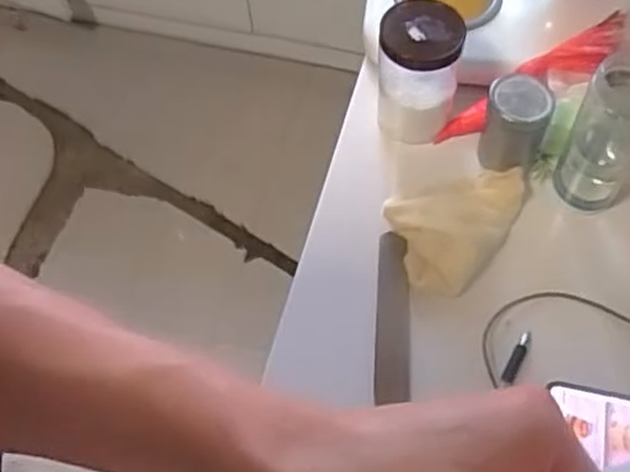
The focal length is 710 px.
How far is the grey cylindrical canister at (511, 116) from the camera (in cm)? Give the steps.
Edge pixels: (516, 73), (516, 167)
Real size ≈ 9.9 cm
Size in pixels = 167 - 73 = 94 px
Distance = focal length · real size / size in pixels = 710 · 9.9 / 94 = 74.8 cm
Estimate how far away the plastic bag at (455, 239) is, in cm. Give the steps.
Edge pixels: (386, 221), (527, 181)
Real size ≈ 14.7 cm
Size in pixels = √((527 - 386)² + (221 - 181)²) = 147 px
Distance = focal length · real size / size in pixels = 710 · 14.7 / 147 = 71.0 cm
